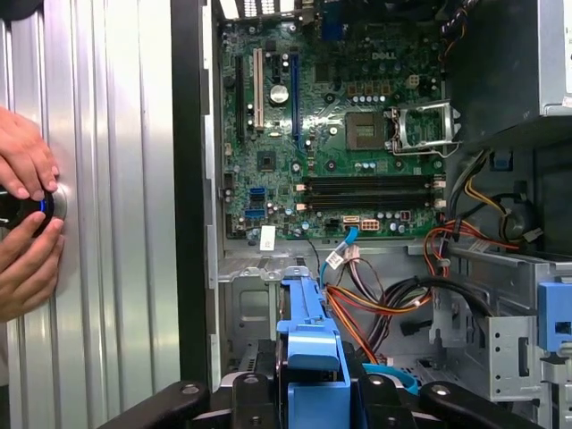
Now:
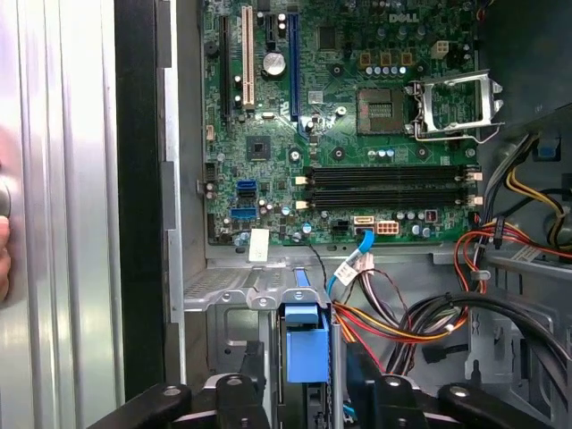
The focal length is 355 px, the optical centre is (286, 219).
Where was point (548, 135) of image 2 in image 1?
[502, 150]
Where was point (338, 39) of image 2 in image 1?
[330, 73]
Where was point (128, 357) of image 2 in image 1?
[181, 311]
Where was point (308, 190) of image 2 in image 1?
[306, 195]
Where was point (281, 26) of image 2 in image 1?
[285, 64]
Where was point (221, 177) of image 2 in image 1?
[236, 184]
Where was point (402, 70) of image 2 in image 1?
[382, 98]
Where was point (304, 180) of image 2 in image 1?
[303, 187]
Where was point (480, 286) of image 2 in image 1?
[443, 272]
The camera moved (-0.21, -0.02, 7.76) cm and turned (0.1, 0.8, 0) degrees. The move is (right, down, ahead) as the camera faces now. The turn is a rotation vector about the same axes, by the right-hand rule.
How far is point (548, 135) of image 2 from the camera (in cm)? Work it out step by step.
Same point in image 1: (502, 150)
Lens distortion: small
Without the rotation = (502, 150) rotated by (-0.1, -0.8, 0) degrees = (495, 151)
Parallax in x = 495 - 548 = -53 px
Pixels from centre = 495 - 286 = 209 px
Depth = (focal length · move right - pixels from centre · move ahead) / parallax = (355 · (-0.21) - 209 · 7.76) / (-53) = (-74.55 - 1621.84) / (-53) = -1696.39 / (-53) = 32.0 cm
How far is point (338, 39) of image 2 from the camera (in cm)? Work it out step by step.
Same point in image 1: (330, 73)
Lens distortion: small
Without the rotation = (330, 73) rotated by (-0.1, -0.8, 0) degrees = (325, 74)
Parallax in y = 74 - 39 = 35 px
Pixels from centre = 74 - 219 = -145 px
Depth = (focal length · move down - pixels from centre · move ahead) / parallax = (355 · (-0.02) - (-145) · 7.76) / 35 = (-7.1 - (-1125.2)) / 35 = 1118.1 / 35 = 31.9 cm
